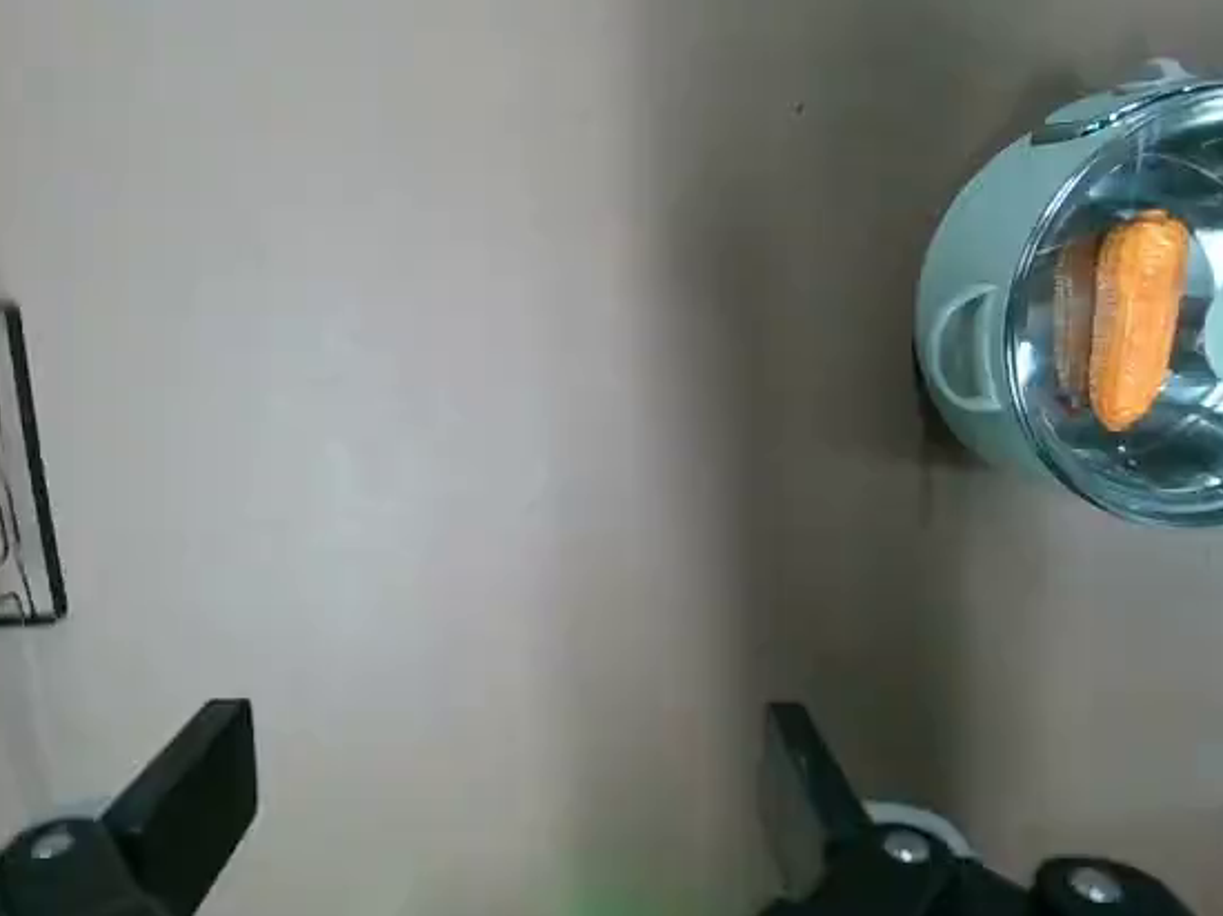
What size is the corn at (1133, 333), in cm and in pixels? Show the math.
Real size ≈ 12.9 cm
Endpoints: (1123, 429), (1147, 212)
Apparent size = √((1147 - 1123)² + (429 - 212)²) = 218 px
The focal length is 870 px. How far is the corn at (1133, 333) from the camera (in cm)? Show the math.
Depth = focal length · real size / apparent size = 870 · 12.9 / 218 = 51.5 cm
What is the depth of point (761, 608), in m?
0.630
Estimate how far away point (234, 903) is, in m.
0.666
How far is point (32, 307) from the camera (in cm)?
57.6
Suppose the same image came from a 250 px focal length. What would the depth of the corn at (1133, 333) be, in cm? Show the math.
Depth = focal length · real size / apparent size = 250 · 12.9 / 218 = 14.8 cm
